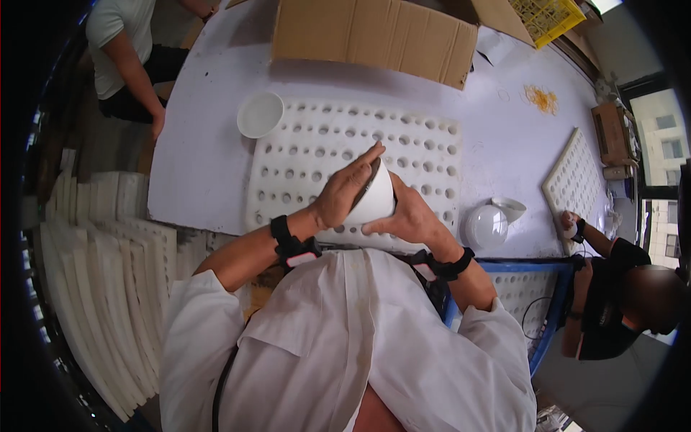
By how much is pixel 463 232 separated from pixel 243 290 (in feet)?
3.84

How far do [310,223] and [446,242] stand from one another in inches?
7.87

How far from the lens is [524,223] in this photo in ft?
1.99

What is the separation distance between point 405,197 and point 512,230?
531 mm

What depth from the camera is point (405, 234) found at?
1.038 ft

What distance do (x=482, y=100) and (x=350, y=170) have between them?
0.61 metres

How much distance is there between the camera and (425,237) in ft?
1.02

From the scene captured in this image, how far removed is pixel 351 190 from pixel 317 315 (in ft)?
0.52

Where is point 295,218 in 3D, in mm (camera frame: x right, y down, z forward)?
(-84, 3, 291)

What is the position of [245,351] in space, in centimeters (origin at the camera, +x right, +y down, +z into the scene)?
(-10.9, 13.2, 16.4)

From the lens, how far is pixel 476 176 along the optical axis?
1.943 ft

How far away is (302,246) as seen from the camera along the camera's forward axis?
34.3 centimetres

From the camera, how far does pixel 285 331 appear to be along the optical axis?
19.3cm

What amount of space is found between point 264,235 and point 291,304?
3.97 inches

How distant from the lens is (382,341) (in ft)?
0.65

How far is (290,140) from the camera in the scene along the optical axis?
0.52 m

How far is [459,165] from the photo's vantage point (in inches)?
21.78

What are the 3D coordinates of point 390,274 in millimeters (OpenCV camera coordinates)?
(51, 92, 338)
